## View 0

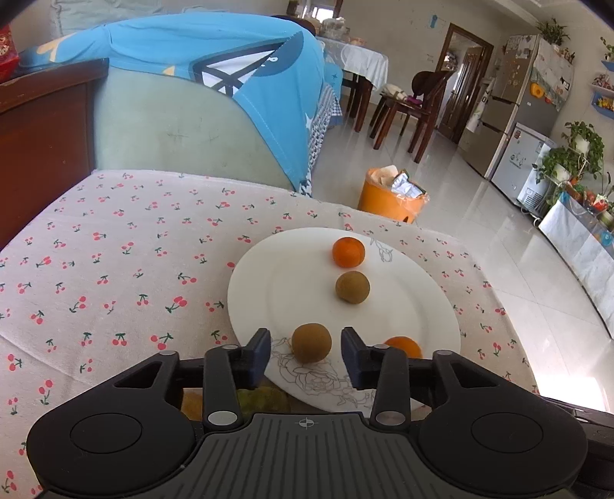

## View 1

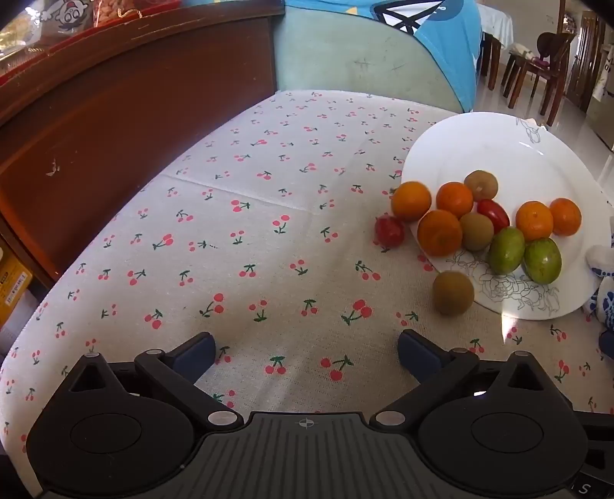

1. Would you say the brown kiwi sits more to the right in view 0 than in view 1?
No
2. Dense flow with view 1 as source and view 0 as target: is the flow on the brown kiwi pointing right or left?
Left
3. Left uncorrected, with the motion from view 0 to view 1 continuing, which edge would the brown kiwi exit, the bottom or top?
Top
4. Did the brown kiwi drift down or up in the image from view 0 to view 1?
Up
